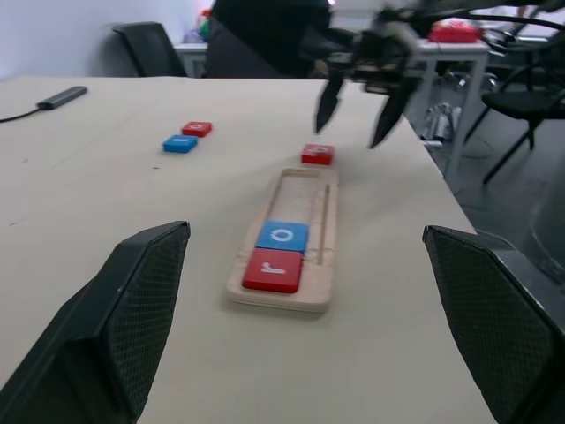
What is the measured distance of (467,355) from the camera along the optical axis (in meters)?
0.079

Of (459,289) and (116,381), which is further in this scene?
(459,289)

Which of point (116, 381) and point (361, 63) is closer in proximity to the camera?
point (116, 381)

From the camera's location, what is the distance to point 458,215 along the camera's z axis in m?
0.291

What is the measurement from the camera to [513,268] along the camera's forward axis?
0.223 feet

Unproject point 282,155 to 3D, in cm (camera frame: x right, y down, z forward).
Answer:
(0.0, -6.6, 39.6)

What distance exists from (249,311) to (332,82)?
245 mm

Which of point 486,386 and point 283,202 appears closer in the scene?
point 486,386

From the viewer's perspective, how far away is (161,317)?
0.262 ft

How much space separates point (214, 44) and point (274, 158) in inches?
27.85

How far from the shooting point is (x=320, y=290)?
211 mm

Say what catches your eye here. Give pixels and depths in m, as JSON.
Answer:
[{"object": "wooden tray", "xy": [296, 196], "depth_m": 0.303}]

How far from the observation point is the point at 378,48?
0.977 ft

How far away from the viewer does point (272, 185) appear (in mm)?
315

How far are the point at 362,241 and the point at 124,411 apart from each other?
22.3 centimetres

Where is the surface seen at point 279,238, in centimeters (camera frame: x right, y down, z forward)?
(-0.2, 1.7, 23.6)

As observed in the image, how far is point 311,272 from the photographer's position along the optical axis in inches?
8.66

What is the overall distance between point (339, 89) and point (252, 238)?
0.197 m
